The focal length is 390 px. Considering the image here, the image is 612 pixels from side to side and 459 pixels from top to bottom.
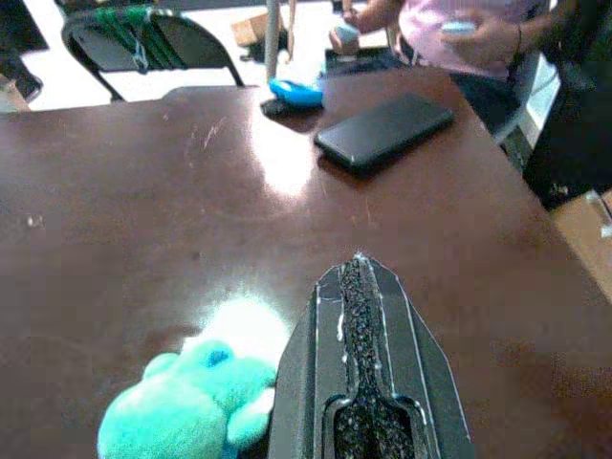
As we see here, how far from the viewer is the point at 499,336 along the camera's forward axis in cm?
25.3

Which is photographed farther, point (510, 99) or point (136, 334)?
point (510, 99)

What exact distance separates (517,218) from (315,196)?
0.578ft

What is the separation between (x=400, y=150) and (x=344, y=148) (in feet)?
0.193

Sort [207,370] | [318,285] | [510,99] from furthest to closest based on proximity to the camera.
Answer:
[510,99]
[207,370]
[318,285]

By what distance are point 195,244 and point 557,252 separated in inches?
11.49

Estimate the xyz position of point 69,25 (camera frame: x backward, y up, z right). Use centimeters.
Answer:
(-89.0, 46.1, -54.2)

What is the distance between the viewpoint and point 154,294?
311mm

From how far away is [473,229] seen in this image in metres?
0.322

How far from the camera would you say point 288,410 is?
0.220 feet

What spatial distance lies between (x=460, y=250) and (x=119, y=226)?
30.9cm

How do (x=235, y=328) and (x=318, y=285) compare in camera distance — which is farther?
(x=235, y=328)

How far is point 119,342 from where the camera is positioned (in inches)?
11.06

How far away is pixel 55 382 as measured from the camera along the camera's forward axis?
10.40 inches

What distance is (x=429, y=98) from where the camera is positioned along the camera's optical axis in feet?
1.595

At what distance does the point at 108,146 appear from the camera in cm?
49.1

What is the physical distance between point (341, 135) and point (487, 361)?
0.865 ft

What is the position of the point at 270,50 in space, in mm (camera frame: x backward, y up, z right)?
(-1392, 634, -139)

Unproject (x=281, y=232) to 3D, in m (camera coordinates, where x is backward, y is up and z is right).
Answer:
(-0.345, -0.003, -0.024)

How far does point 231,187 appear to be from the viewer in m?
0.401

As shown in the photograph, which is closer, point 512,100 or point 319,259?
point 319,259

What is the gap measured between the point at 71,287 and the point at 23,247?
9.1cm

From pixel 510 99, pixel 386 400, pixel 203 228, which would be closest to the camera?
pixel 386 400
